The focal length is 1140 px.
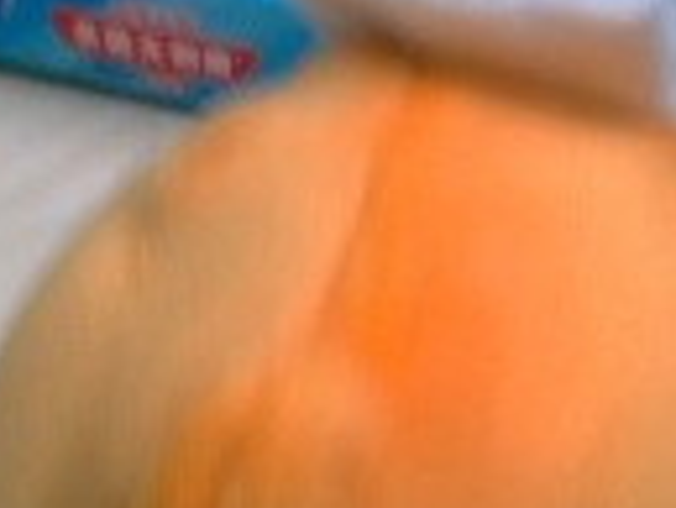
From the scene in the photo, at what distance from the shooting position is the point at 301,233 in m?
0.112

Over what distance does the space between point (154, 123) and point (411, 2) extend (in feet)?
0.709

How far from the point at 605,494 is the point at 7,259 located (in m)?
0.208

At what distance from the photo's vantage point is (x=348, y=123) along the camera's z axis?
0.398ft

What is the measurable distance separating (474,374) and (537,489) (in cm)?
1.2

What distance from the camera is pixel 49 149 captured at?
1.042 feet

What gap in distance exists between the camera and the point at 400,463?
101 mm

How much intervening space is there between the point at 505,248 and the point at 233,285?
27 mm

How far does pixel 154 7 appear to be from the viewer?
0.311 meters

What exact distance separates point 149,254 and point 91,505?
0.026 m

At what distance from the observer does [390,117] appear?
0.399ft

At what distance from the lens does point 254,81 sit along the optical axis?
1.044 ft

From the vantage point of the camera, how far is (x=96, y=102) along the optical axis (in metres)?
0.337

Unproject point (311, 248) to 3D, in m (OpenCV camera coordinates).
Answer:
(-0.003, -0.001, 0.111)

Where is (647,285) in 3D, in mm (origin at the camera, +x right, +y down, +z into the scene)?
(31, 3, 115)

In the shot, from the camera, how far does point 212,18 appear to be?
1.012 ft

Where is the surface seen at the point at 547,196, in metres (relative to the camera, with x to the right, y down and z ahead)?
(0.021, -0.006, 0.116)

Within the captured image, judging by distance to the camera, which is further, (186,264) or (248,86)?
(248,86)
